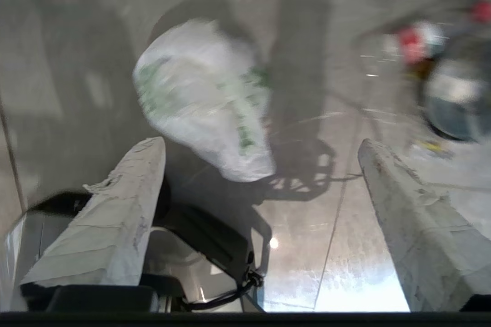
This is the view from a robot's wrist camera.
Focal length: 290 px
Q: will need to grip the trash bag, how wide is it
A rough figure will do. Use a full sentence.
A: To fit around the trash bag, the fingers should spread 235 millimeters.
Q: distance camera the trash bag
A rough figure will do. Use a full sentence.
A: From where the picture was taken, the trash bag is about 444 millimeters away.
